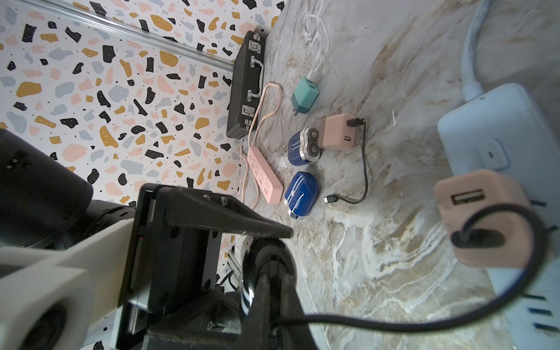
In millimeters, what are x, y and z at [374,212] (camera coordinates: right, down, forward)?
(111, 40, 218)

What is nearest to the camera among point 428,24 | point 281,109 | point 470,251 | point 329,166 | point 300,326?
point 300,326

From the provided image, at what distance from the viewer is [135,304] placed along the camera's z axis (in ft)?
0.382

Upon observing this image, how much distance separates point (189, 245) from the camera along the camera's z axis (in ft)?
0.483

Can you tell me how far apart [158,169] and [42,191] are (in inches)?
26.49

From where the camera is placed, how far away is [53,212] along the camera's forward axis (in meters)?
0.130

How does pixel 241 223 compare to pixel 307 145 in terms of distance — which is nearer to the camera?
pixel 241 223

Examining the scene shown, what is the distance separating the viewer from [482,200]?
0.288 ft

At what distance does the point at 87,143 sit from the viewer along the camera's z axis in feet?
2.135

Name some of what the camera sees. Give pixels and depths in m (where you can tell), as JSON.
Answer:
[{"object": "peach USB adapter", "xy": [485, 218], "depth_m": 0.086}, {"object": "white power strip", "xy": [500, 136], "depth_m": 0.116}, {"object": "black cable", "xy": [393, 327]}, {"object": "teal adapter", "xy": [304, 95], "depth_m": 0.339}]

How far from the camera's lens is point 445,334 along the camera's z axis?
151mm

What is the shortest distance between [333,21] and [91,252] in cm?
40.2

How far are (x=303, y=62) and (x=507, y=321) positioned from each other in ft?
1.381

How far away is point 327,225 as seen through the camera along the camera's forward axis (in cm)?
28.6

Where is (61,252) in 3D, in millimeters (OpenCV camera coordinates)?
(-84, 29, 77)

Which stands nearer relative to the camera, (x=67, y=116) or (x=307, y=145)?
(x=307, y=145)

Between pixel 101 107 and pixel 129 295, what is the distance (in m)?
0.799

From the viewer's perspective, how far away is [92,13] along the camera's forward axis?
0.641 meters
